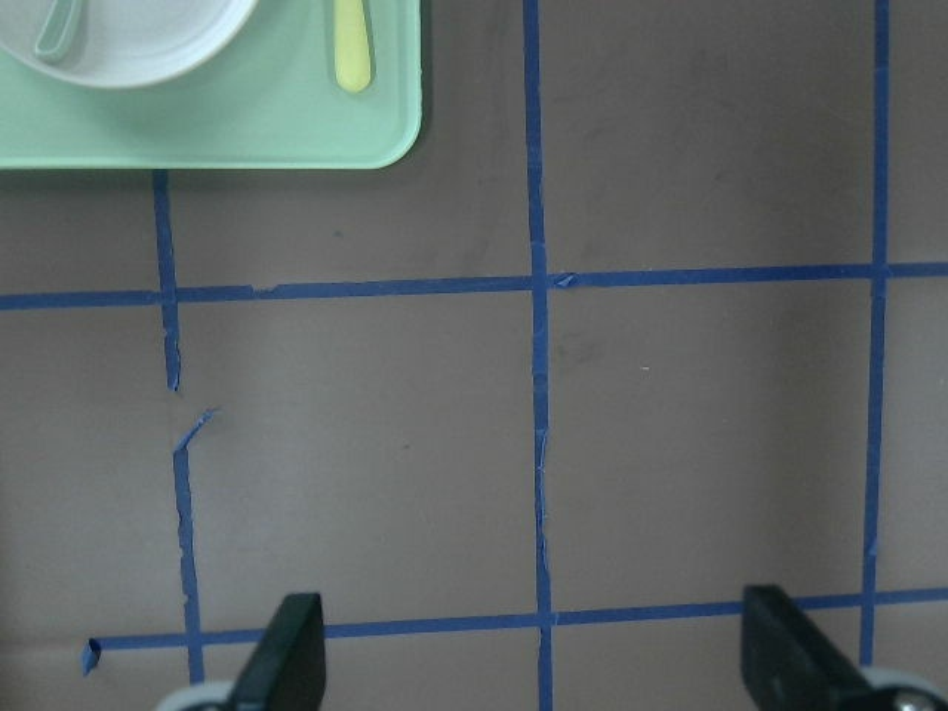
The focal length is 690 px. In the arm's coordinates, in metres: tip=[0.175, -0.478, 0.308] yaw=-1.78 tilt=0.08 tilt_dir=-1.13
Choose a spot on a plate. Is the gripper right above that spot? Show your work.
Plate: at (129, 43)
Where the gripper would land: (471, 417)
Gap right in the image ~ -0.208 m
Gap up in the image ~ 0.245 m
Image right, in the arm's axes = (cos(yaw), sin(yaw)) = (cos(-1.78), sin(-1.78)) = (-0.208, -0.978)
Image up, in the arm's axes = (-sin(yaw), cos(yaw)) = (0.978, -0.208)
Move = gap right * image right + gap up * image up = -0.208 * (-0.208, -0.978) + 0.245 * (0.978, -0.208) = (0.283, 0.152) m
Target = tip + move = (0.175, -0.478) + (0.283, 0.152) = (0.458, -0.326) m
Length of the move = sqrt(0.283**2 + 0.152**2) = 0.321 m
Lined up (within 0.02 m)? 0.321 >= 0.02, so no
